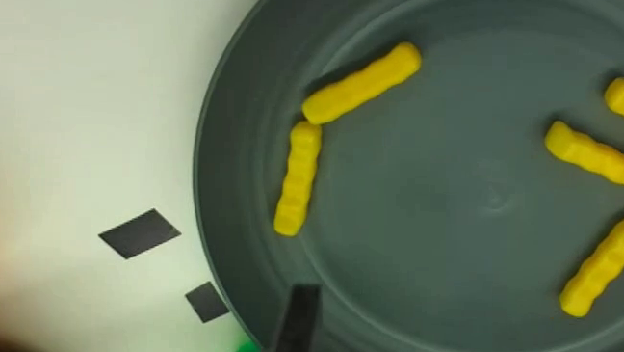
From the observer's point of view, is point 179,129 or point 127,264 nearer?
point 179,129

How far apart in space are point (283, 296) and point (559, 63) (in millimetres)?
166

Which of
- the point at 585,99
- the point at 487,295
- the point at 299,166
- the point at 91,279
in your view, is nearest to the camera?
the point at 585,99

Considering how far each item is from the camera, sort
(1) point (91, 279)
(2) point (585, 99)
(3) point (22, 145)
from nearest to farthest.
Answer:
(2) point (585, 99) → (3) point (22, 145) → (1) point (91, 279)

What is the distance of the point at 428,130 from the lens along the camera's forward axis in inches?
11.99

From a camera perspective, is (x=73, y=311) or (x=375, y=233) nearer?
(x=375, y=233)

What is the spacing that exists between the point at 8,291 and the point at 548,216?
0.288m

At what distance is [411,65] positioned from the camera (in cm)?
28.2

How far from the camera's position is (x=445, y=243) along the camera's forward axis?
0.325 m

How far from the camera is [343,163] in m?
0.319

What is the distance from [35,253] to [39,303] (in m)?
0.032

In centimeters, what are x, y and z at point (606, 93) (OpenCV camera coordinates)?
(12.0, -3.4, 28.0)

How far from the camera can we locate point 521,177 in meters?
0.305

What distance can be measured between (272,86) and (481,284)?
5.31 inches

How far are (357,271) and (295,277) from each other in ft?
0.100

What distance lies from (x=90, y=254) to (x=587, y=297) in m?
0.248

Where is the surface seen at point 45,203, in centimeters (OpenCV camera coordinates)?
(-13.3, 1.4, 36.8)

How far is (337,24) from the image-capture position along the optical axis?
28.7cm

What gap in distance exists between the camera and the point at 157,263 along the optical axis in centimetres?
37.0

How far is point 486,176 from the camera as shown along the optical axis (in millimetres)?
308

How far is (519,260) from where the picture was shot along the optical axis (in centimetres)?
32.0

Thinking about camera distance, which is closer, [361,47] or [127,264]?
[361,47]

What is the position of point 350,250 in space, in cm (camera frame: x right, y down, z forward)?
(1.8, 3.6, 33.6)
